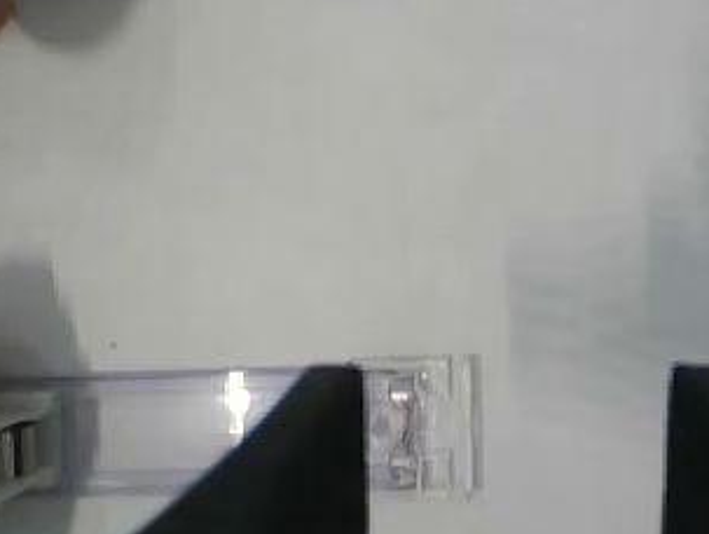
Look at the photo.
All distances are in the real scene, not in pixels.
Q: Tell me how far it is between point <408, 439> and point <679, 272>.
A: 9.2 centimetres.
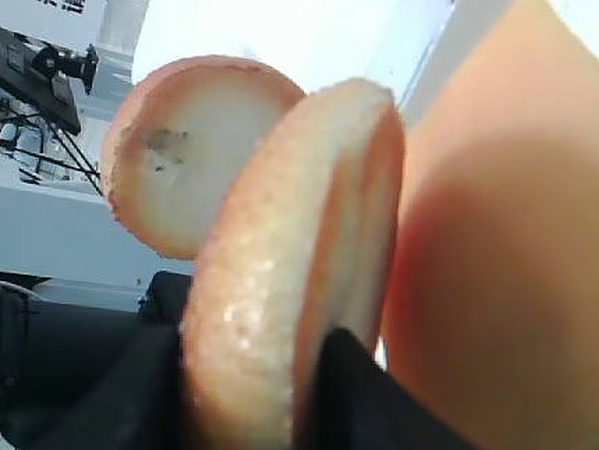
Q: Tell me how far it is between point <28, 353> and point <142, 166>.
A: 18.5 centimetres.
